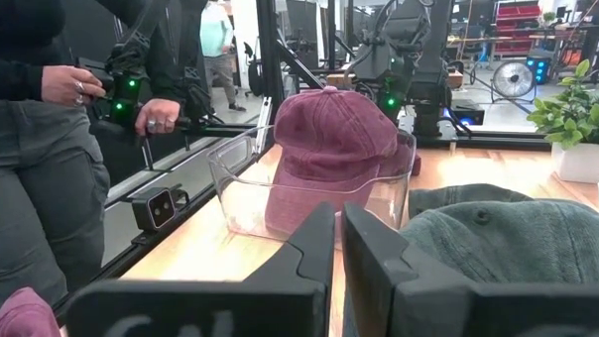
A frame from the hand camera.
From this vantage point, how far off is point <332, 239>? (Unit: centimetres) 7.8 cm.
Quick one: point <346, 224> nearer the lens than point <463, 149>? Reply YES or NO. YES.
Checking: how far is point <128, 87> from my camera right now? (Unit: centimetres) 67.1 cm.
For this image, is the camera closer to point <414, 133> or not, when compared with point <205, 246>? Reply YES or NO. NO.
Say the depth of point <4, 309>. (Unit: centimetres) 23.0 cm.
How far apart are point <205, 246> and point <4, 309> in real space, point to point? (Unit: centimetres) 21.3 cm.
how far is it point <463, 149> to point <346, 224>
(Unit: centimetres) 70.6 cm.
